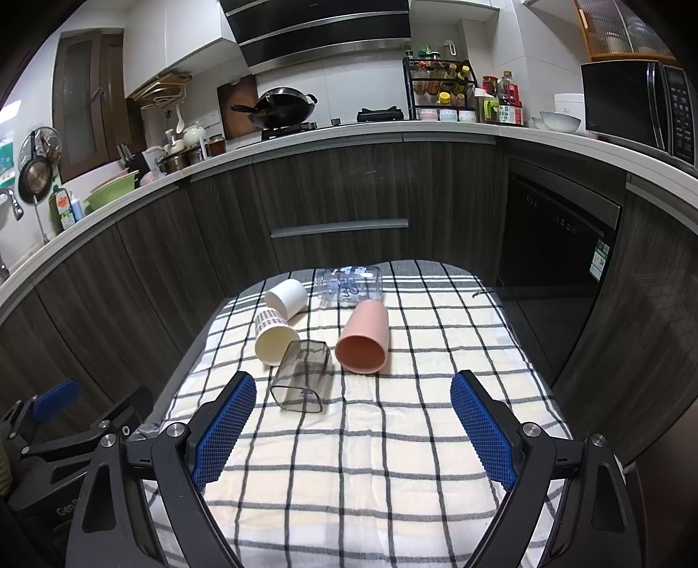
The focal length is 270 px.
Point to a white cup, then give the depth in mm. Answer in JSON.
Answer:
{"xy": [286, 297], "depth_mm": 490}

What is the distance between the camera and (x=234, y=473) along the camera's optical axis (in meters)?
0.267

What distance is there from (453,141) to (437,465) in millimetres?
1002

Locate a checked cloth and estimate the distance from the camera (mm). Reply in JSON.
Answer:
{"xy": [371, 458], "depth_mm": 280}

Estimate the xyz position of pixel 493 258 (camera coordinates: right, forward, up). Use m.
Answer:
(0.631, 1.074, 0.188)

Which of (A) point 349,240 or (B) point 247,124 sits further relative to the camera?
(B) point 247,124

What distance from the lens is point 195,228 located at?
113.2 centimetres

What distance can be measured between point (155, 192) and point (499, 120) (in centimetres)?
144.6

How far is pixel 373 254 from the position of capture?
1.152 meters

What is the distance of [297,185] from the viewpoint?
39.43 inches

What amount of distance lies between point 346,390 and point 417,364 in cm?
11.6

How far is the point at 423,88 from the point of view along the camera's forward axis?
104.5 centimetres

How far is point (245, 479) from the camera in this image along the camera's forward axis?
262 mm

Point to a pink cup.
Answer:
(364, 336)

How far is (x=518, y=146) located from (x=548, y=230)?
0.336 metres

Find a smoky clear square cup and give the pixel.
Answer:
[302, 375]

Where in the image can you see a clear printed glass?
(349,282)

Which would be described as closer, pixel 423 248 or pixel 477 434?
pixel 477 434

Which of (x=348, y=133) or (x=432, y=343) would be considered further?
(x=348, y=133)

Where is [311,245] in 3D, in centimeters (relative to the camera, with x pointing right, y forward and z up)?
(-18.0, 116.0, 24.1)

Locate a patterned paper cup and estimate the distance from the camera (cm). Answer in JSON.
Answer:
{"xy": [274, 334], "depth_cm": 40.2}

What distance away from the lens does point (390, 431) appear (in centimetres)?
31.0

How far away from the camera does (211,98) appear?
1183 mm
